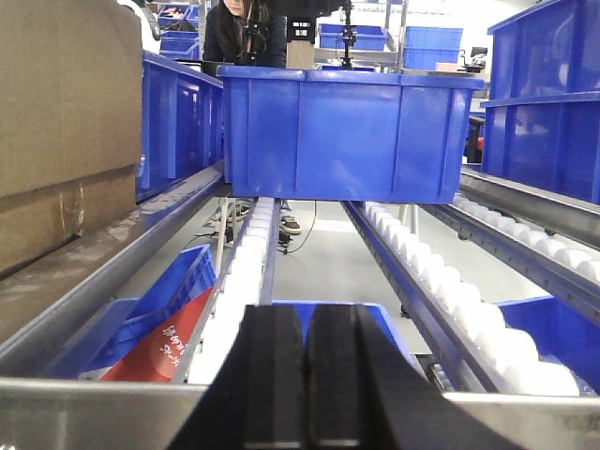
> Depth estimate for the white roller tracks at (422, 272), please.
37.7 centimetres
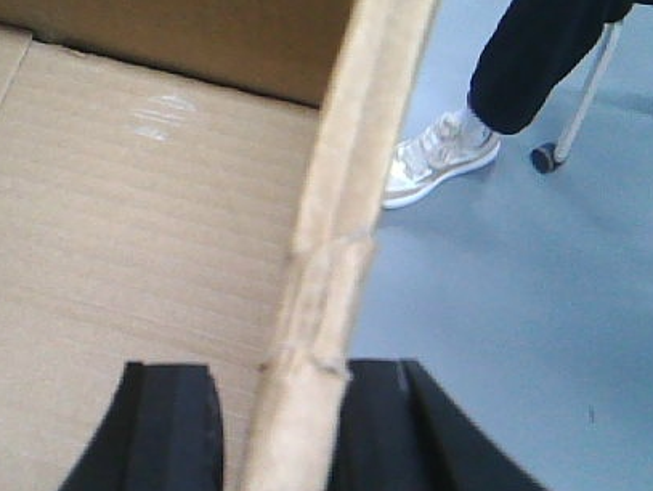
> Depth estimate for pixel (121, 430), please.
9.1 centimetres
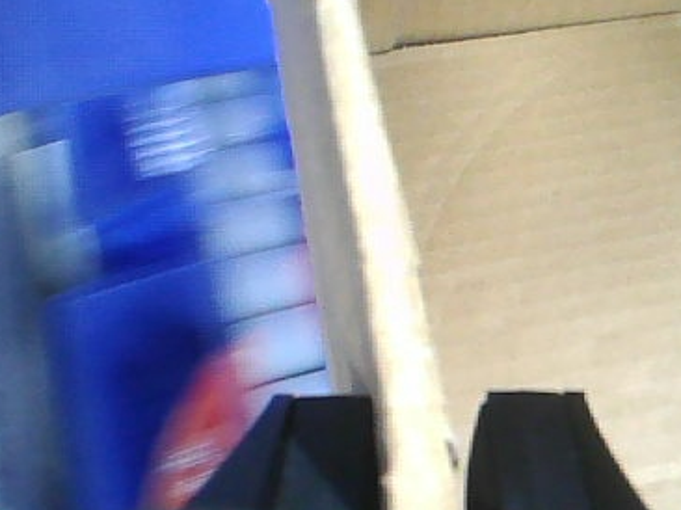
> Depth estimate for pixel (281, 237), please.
44.0 centimetres
